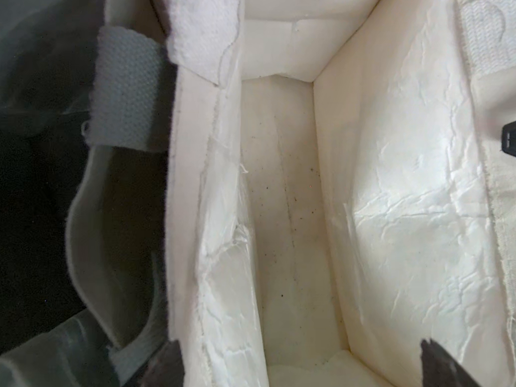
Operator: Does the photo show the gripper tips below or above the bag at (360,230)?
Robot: below
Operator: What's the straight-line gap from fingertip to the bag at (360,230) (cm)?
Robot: 20.4
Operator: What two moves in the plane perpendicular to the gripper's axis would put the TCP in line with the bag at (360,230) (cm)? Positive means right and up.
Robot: [5.5, -8.6]
